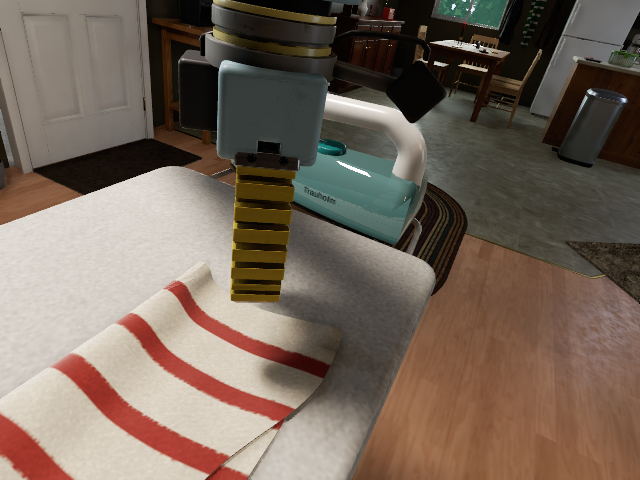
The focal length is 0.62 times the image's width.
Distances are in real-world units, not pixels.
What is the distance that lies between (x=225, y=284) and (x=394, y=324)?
0.492 ft

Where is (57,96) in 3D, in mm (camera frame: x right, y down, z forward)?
(-1451, -793, 2231)

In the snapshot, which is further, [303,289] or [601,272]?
[601,272]

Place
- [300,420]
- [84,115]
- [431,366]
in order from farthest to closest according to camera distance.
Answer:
1. [84,115]
2. [431,366]
3. [300,420]

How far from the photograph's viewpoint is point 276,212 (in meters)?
0.220

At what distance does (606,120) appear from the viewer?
387.1 centimetres

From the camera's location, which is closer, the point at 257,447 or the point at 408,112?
the point at 408,112

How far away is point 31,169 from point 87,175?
0.922ft

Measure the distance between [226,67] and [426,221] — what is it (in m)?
2.405

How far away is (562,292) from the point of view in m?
2.060

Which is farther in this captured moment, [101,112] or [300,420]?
[101,112]

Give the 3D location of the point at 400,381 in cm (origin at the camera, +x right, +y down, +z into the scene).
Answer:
(28.1, 49.4, 141.1)

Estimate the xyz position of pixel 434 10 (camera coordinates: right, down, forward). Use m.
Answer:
(1.902, -3.812, 6.707)

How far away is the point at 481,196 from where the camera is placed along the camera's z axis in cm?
298.9

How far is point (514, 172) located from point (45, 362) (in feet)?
12.803

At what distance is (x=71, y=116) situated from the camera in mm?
2348

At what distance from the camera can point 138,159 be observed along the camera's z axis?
257.7cm

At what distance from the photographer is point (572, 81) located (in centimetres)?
432.7

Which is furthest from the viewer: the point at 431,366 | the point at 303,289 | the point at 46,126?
the point at 46,126

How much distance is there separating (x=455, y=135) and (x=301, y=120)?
4.529 m

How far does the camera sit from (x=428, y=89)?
20.7 cm

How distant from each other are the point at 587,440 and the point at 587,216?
216.0 centimetres

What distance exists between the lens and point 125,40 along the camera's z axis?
2.470 m
